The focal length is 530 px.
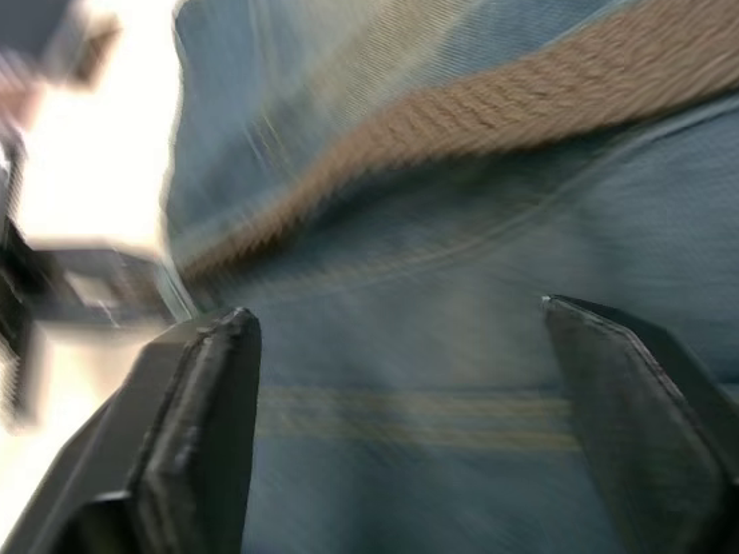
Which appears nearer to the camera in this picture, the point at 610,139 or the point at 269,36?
the point at 610,139

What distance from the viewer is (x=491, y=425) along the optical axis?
110 mm

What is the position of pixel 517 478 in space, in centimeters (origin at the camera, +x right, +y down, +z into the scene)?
(2.9, 3.9, 10.2)

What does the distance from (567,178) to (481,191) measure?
0.020 m

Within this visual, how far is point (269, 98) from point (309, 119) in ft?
0.121

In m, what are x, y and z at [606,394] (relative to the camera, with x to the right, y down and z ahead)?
(0.036, 0.018, 0.079)

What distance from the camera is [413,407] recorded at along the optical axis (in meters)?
0.126

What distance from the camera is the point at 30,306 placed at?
19.6cm

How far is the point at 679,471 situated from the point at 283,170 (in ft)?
0.543

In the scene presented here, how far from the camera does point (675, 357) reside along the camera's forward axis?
0.071 m

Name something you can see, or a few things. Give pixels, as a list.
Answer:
- belt (515, 116)

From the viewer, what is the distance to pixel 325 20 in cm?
21.2

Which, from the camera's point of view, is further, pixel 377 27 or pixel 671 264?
pixel 377 27

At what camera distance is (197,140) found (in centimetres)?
25.9

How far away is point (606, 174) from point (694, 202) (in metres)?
0.016

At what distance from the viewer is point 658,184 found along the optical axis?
3.63 inches

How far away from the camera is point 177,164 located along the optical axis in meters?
0.266
